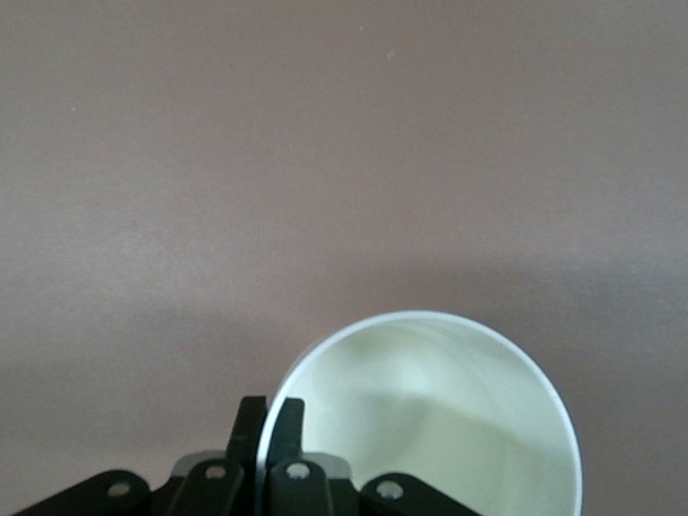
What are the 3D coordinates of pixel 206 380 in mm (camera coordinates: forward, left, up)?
(289, 72, -64)

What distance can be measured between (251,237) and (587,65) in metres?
0.204

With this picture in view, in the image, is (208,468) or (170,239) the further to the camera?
(170,239)

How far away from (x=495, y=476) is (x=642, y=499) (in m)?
0.166

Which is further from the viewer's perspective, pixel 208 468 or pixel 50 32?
pixel 50 32

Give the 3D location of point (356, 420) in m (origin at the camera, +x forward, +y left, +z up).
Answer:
(0.209, -0.004, -0.060)

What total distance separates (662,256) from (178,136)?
0.265 m

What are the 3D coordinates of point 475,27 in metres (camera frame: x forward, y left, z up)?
(0.302, -0.071, 0.125)

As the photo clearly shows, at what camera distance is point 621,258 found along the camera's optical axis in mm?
301

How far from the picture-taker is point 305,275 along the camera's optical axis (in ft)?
0.962

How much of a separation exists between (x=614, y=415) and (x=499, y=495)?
0.498 ft

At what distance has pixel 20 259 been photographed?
286 mm

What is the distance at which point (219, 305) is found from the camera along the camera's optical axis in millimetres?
291

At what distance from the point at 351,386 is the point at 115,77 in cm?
21.2

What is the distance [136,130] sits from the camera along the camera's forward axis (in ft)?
0.957

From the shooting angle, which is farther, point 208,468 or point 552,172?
point 552,172

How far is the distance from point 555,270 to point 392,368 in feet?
0.441

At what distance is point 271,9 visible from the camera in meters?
0.297

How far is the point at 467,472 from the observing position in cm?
19.2

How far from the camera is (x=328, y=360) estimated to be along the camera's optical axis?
208 millimetres

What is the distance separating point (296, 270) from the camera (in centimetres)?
29.3
